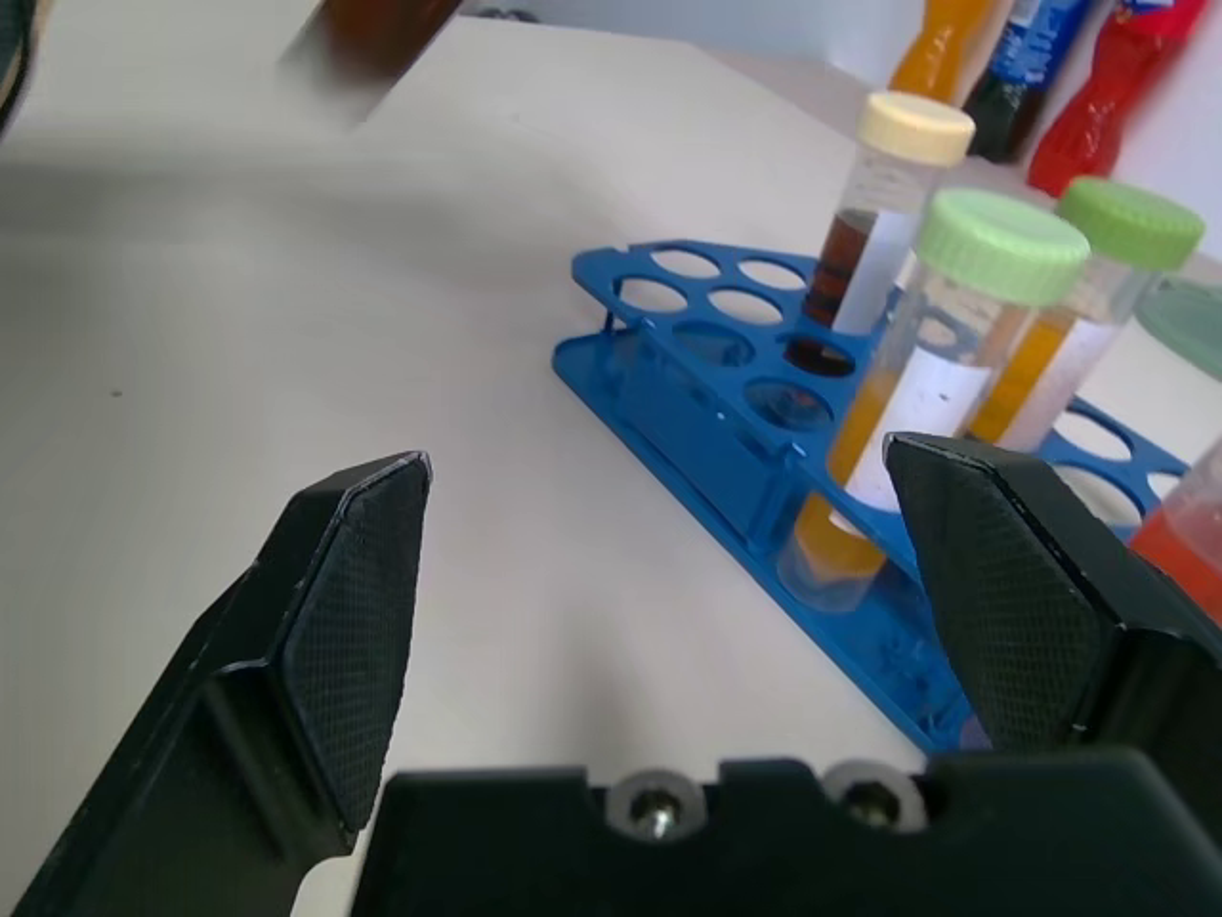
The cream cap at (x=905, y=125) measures 3 cm across.
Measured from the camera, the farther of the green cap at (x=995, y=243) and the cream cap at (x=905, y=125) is the cream cap.
